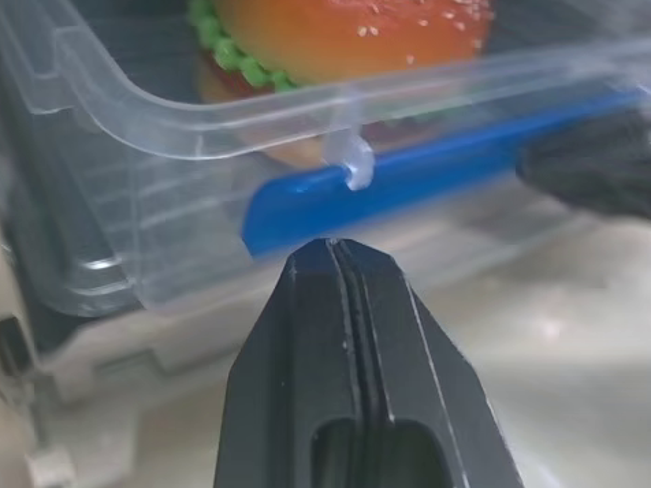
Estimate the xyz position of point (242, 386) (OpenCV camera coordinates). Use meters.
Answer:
(-0.010, 0.017, 0.065)

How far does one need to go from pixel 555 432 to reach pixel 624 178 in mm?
97

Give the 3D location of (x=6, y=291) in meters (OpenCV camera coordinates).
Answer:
(-0.074, 0.011, 0.121)

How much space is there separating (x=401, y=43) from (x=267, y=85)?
0.04 meters

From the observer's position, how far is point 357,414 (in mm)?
61

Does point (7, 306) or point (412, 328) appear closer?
point (412, 328)

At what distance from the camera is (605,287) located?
0.25 metres

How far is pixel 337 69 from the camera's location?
15.6 centimetres

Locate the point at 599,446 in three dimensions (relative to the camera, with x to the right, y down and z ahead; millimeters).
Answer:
(94, 70, 192)

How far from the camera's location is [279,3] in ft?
0.51

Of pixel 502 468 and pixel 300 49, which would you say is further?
pixel 300 49

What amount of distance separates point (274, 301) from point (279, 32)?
108mm

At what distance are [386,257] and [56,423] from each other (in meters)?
0.11

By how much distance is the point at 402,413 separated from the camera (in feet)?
0.20

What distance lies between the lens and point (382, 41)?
0.503ft

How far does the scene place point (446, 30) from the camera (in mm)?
161

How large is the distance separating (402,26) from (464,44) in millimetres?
23

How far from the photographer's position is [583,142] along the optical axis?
0.15 m

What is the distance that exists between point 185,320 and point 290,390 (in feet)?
0.28

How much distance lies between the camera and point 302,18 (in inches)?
5.99
